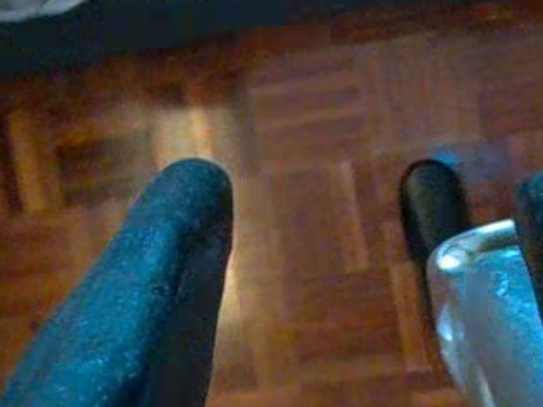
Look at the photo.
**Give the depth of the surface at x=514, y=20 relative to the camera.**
About 58.9 centimetres.

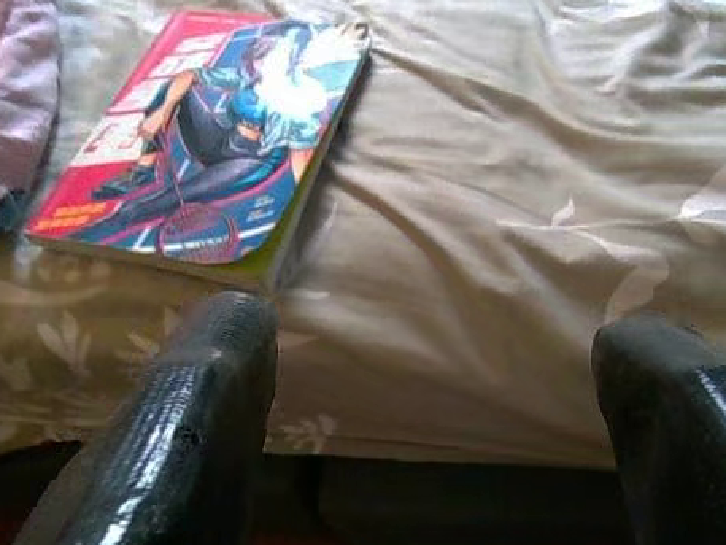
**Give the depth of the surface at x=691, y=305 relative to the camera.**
About 32.8 centimetres.

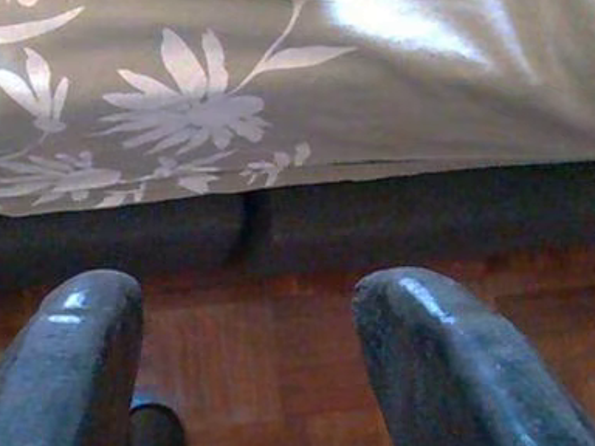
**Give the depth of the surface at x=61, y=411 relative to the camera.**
About 5.8 centimetres.

